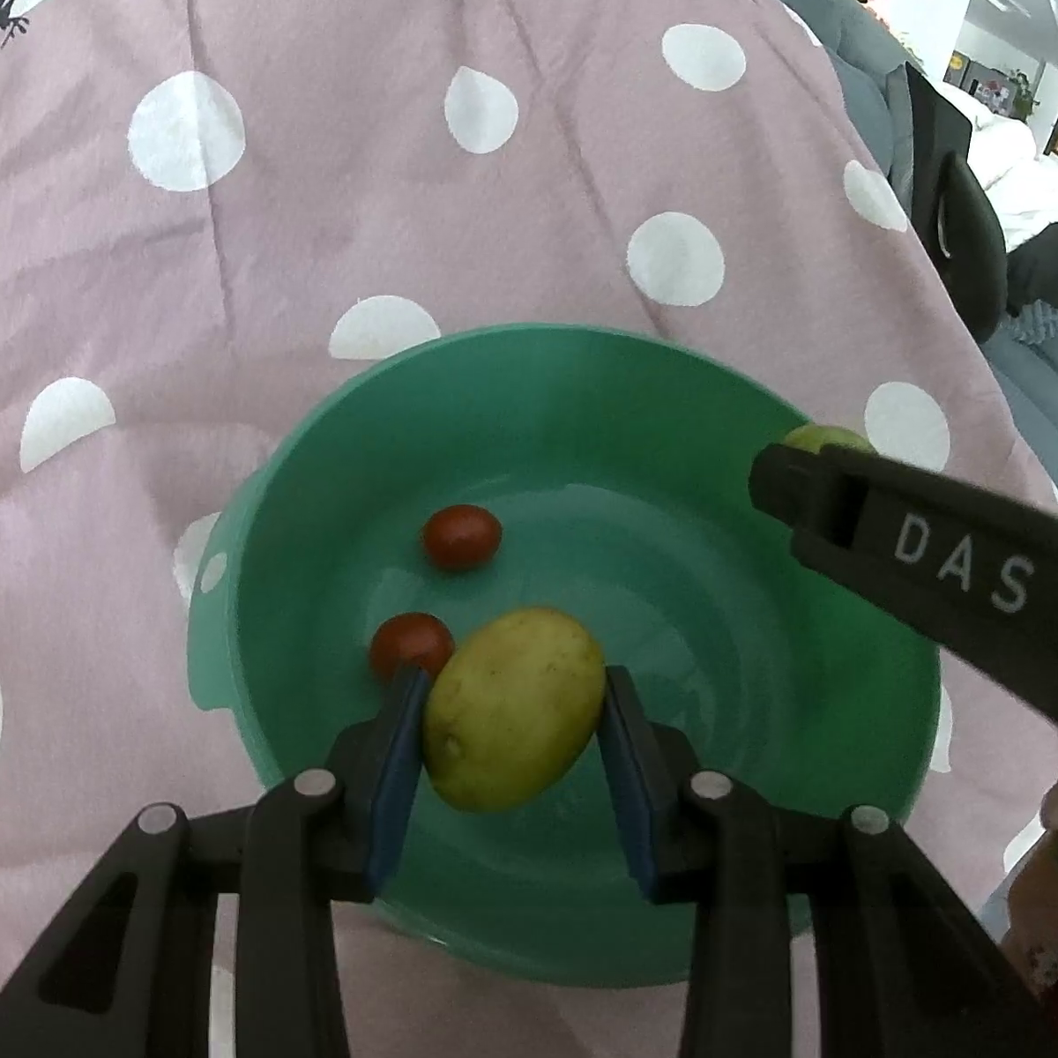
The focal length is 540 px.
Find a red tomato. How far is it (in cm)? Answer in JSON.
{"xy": [460, 536], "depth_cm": 19.7}
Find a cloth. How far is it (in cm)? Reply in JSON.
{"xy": [98, 245], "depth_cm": 18.1}
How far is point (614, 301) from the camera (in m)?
0.311
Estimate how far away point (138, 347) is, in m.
0.234
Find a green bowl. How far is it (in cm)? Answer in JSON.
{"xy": [612, 448], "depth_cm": 22.2}
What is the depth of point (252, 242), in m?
0.241
